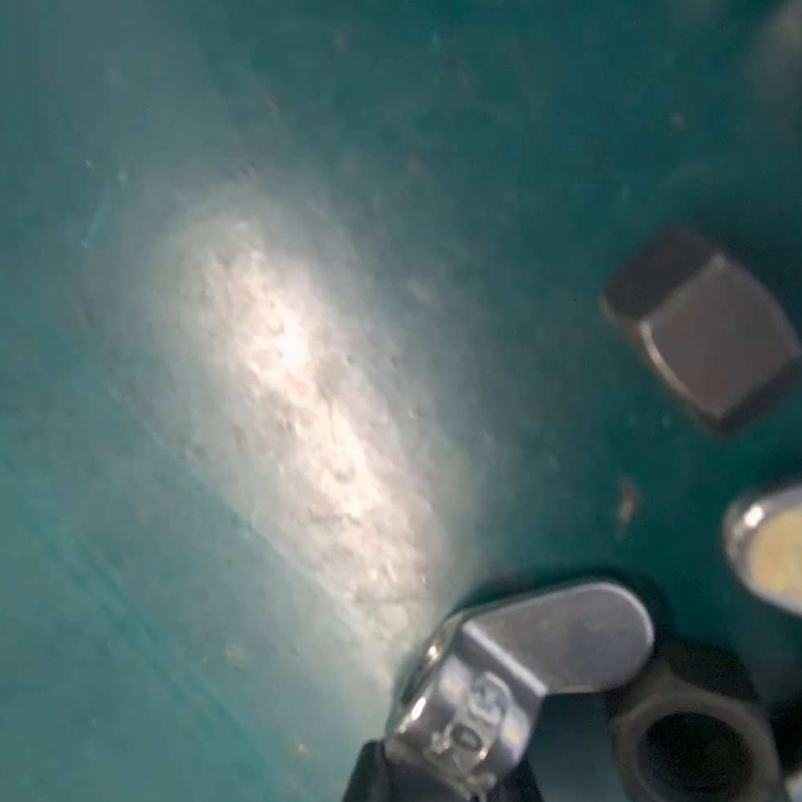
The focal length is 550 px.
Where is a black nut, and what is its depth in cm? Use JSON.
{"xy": [687, 719], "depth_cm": 8.4}
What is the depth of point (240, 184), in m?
0.085
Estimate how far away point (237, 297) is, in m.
0.089
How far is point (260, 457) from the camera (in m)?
0.095
